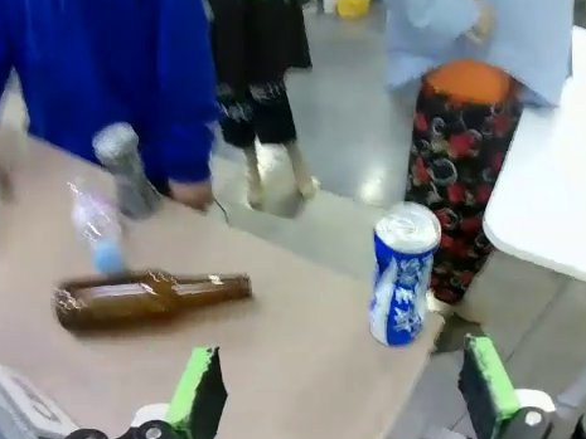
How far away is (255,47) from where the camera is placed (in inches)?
60.26

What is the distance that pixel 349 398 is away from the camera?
361 millimetres

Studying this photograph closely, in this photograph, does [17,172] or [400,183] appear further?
[400,183]

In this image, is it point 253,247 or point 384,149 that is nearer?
point 253,247

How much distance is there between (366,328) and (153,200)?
0.316 meters

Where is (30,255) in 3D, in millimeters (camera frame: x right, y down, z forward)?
(-341, 46, 519)

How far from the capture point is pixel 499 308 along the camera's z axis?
134.1cm

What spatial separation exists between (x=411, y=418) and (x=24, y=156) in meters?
1.154

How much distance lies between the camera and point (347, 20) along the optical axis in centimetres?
407.3

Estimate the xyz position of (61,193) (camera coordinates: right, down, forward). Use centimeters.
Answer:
(-34.9, -4.0, 62.0)

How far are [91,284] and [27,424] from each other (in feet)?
0.533

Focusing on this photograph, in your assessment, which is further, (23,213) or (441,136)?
(441,136)

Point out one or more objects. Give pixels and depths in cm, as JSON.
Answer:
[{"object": "blue can", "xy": [405, 274], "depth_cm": 34.2}]

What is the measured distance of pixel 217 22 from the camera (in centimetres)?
143.8

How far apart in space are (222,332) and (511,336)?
1.147 metres

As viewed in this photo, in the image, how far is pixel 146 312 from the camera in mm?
412

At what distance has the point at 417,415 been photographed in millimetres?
1171

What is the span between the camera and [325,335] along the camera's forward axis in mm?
413
